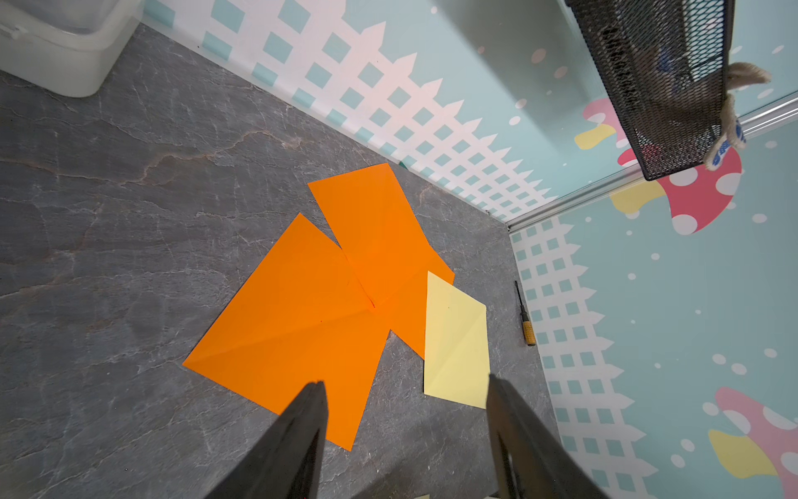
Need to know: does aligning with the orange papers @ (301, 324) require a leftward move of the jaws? Yes.
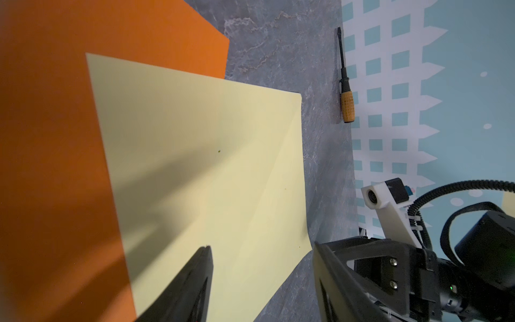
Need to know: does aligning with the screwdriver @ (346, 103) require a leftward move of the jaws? No.
